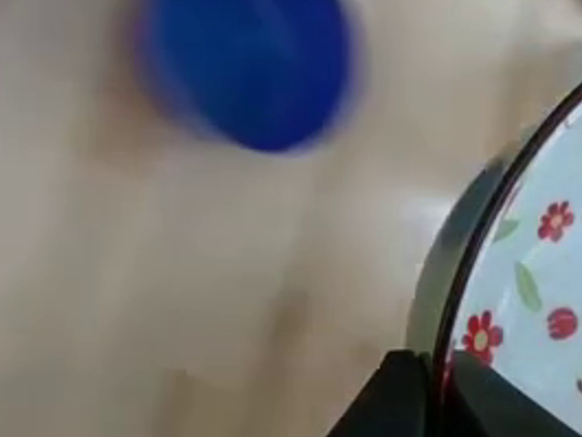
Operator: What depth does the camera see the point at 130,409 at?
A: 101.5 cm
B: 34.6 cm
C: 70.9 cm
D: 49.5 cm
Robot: B
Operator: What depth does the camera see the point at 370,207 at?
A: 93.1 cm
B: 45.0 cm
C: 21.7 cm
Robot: B
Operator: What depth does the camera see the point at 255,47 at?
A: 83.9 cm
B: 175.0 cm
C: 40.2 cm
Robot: C
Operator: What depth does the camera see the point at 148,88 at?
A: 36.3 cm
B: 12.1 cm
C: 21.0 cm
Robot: A
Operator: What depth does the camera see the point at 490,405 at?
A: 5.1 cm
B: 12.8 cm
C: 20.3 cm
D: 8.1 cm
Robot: D
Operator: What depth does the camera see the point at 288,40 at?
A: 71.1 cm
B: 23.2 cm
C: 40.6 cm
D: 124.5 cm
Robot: C
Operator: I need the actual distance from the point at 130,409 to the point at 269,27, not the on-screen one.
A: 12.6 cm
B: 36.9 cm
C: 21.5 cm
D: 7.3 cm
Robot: C
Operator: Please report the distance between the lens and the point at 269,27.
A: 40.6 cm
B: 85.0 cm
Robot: A
